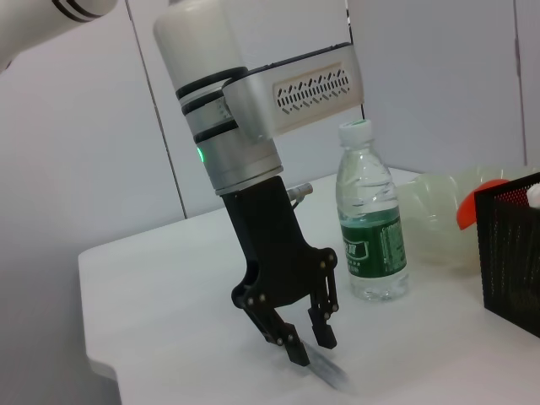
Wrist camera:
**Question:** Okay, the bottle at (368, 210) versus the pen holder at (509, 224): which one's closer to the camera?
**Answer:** The pen holder is nearer.

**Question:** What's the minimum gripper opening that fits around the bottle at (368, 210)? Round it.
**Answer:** It's about 6 cm across.

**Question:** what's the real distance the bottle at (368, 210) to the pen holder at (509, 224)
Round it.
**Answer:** That's roughly 13 cm.

